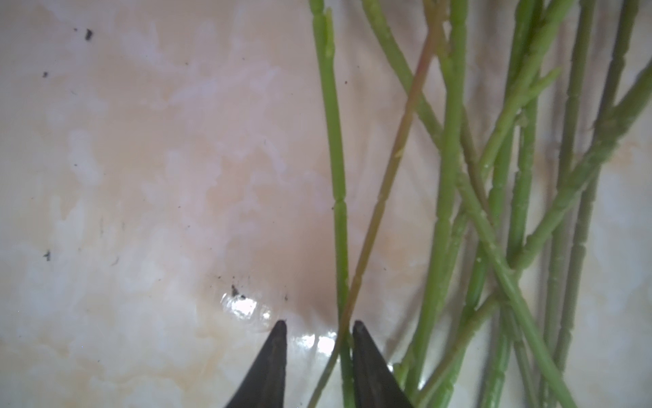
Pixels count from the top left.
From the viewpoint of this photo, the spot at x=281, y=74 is 10cm away.
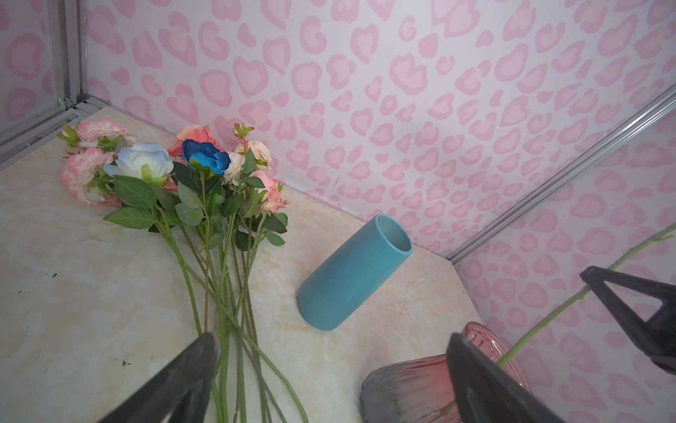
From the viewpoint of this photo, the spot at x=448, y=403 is 29cm away.
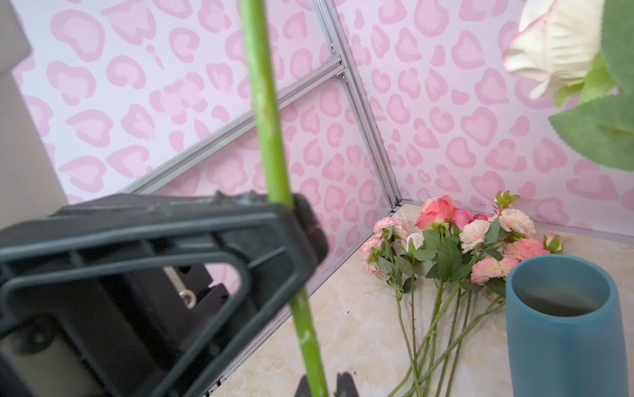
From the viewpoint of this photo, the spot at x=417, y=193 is 84cm away.
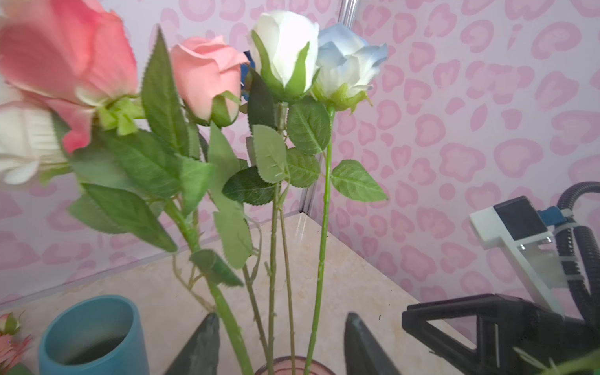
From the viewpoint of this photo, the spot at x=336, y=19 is 71cm away.
